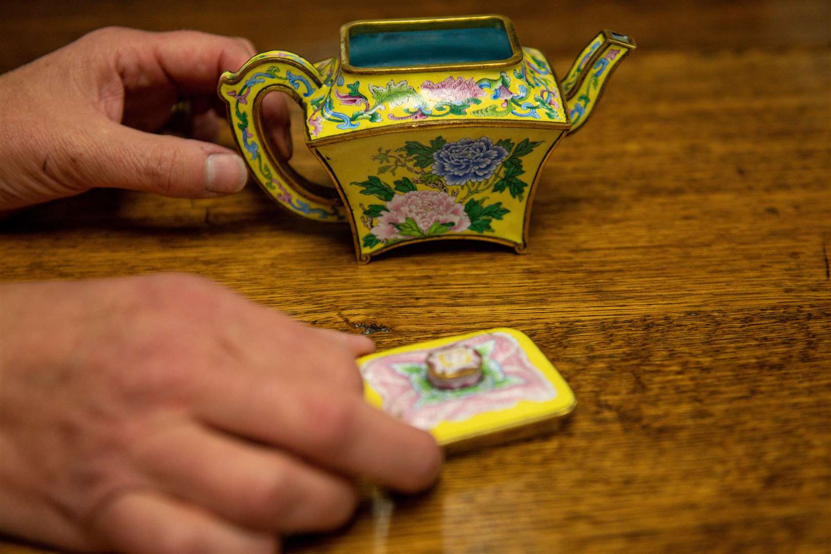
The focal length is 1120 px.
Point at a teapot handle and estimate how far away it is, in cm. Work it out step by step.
Pixel: (253, 136)
Opposite edges: (253, 56), (300, 214)
Apparent span = sqrt((300 - 253)^2 + (214 - 56)^2) = 165 px
Actual span: about 6.1 cm
Depth = focal length * actual span / apparent span = 1120 * 6.1 / 165 = 41.4 cm
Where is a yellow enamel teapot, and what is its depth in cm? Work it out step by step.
Pixel: (420, 128)
Opposite edges: (238, 144), (593, 108)
Apparent span = sqrt((593 - 238)^2 + (144 - 108)^2) = 357 px
Actual span: about 13.2 cm
Depth = focal length * actual span / apparent span = 1120 * 13.2 / 357 = 41.4 cm
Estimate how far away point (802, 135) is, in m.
0.519
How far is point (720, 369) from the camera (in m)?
0.385
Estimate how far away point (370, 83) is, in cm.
40.5
